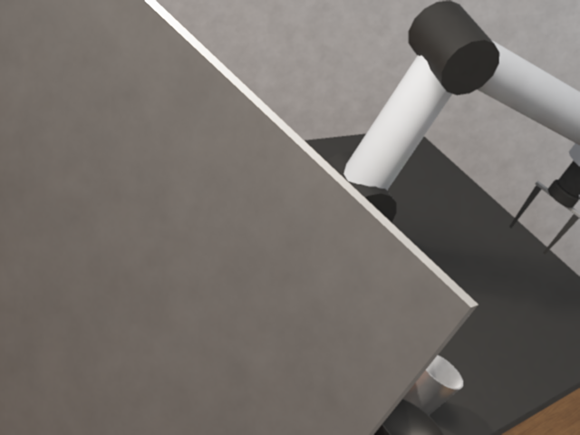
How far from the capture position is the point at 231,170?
170.1cm

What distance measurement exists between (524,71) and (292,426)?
0.996 meters

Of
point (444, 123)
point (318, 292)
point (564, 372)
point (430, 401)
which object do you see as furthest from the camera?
point (444, 123)

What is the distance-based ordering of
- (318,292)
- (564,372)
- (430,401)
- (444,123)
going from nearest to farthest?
(318,292), (430,401), (564,372), (444,123)

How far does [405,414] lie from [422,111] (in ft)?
1.661

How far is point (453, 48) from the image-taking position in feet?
7.617

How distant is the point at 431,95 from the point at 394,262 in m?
0.836

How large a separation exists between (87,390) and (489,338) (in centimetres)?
109.2

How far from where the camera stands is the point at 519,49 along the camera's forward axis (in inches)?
207.64

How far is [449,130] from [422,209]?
2.402m

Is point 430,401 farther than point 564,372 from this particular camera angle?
No

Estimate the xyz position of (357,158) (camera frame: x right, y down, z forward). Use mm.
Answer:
(115, -101, 2480)

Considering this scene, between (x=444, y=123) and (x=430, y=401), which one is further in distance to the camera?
(x=444, y=123)

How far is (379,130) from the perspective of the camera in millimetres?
2446

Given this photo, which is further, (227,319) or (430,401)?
(430,401)

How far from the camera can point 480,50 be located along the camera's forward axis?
2.338 metres

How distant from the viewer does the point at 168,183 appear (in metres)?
1.749

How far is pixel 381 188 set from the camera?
2.487m

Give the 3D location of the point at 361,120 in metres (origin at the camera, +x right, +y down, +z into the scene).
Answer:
(0.262, -0.355, 5.343)

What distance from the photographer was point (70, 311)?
6.055 ft

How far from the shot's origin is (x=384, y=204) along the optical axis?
8.170ft

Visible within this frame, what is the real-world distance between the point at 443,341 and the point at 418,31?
0.919 meters

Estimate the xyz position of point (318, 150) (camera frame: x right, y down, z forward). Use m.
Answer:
(0.059, -0.137, 2.993)
